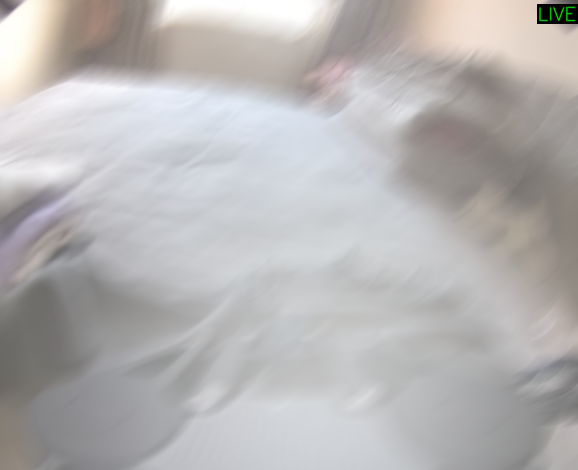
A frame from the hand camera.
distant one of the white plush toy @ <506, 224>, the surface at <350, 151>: surface at <350, 151>
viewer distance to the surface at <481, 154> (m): 0.582
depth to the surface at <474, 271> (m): 0.391
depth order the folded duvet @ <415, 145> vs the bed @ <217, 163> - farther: folded duvet
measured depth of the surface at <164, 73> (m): 1.688
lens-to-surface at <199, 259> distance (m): 0.252
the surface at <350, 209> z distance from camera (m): 0.409
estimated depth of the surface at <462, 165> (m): 0.591
